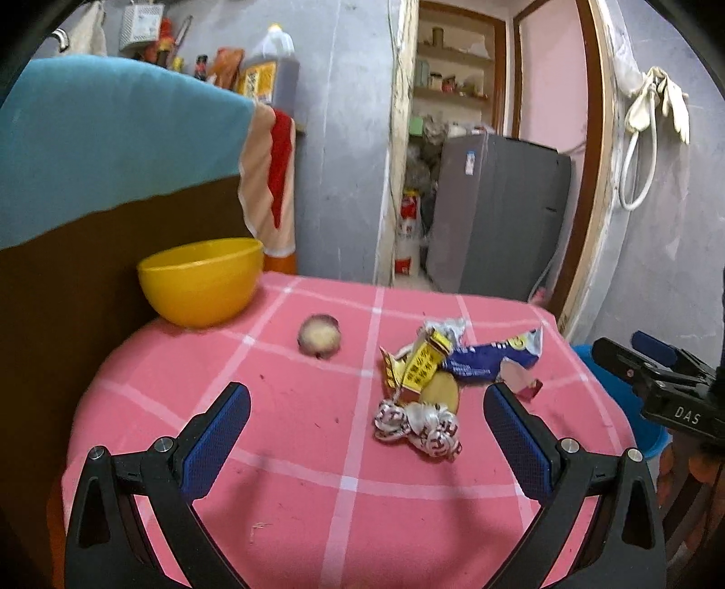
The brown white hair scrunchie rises 0.029 m from the table.
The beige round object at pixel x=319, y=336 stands 0.024 m high.
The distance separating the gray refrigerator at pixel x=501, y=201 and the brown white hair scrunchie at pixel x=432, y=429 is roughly 1.097 m.
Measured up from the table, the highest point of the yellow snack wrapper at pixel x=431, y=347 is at 0.048 m.
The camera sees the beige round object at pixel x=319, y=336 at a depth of 0.231 m.
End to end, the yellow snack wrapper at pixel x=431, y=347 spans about 0.047 m.
